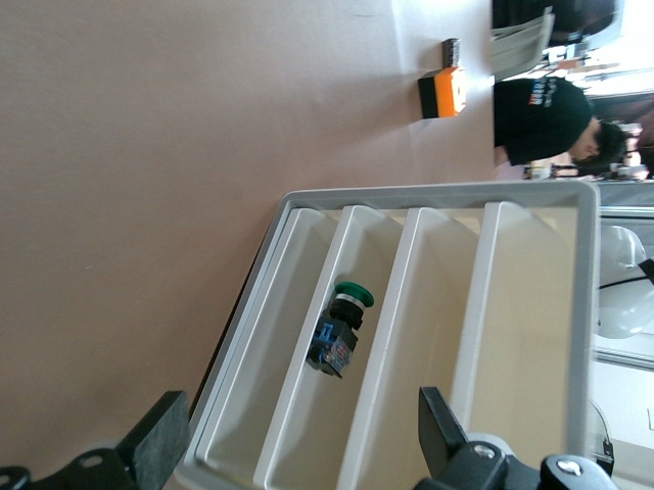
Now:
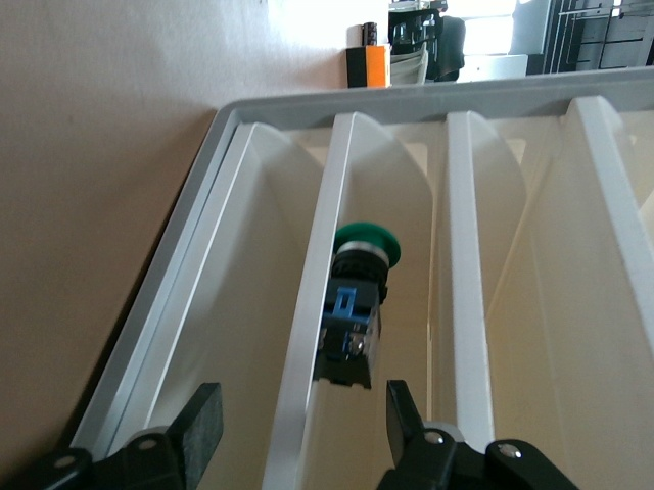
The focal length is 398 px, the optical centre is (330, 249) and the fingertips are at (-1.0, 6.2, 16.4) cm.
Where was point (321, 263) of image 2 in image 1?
[317, 307]
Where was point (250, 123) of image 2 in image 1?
[298, 208]
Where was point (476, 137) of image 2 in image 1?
[427, 222]
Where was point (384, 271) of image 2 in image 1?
[358, 311]
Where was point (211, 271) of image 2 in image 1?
[275, 296]
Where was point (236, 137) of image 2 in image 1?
[290, 217]
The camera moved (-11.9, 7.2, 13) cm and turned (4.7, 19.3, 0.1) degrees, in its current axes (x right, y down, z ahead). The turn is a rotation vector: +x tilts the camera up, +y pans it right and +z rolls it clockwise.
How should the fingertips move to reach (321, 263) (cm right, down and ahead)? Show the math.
Match in image 1: (317, 307)
Lens distortion: small
Corrected for the turn = (317, 307) rotated by (-4.7, -19.3, -0.1) degrees = (175, 347)
Parallax in x = 175 - 321 = -146 px
Pixels from centre = 175 - 330 = -155 px
Depth = (focal length * move right - pixels from centre * move ahead) / parallax = (398 * (-11.9) - (-155) * 13) / (-146) = (-4736.2 - (-2015)) / (-146) = -2721.2 / (-146) = 18.6 cm
Right of the camera = (x - centre x) * depth / focal length = (321 - 330) * 18.6 / 398 = -0.4 cm
Down from the camera = (y - centre y) * depth / focal length = (263 - 249) * 18.6 / 398 = 0.7 cm
Offset = (right, down, depth) - fingertips = (-0.4, 0.7, 18.6) - (-1.0, 6.2, 16.4) = (0.6, -5.5, 2.2) cm
If I closed now, would that point be between the fingertips? no
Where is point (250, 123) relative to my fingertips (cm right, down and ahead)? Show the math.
Match in image 1: (298, 208)
Lens distortion: small
Corrected for the turn = (298, 208) rotated by (-4.7, -19.3, -0.1) degrees = (154, 239)
Parallax in y = 239 - 123 = 116 px
Pixels from centre = 239 - 249 = -10 px
Depth = (focal length * move down - pixels from centre * move ahead) / parallax = (398 * 7.2 - (-10) * 13) / 116 = (2865.6 - (-130)) / 116 = 2995.6 / 116 = 25.8 cm
Right of the camera = (x - centre x) * depth / focal length = (250 - 330) * 25.8 / 398 = -5.2 cm
Down from the camera = (y - centre y) * depth / focal length = (123 - 249) * 25.8 / 398 = -8.2 cm
Offset = (right, down, depth) - fingertips = (-5.2, -8.2, 25.8) - (-1.0, 6.2, 16.4) = (-4.2, -14.4, 9.4) cm
If I closed now, would that point be between the fingertips? no
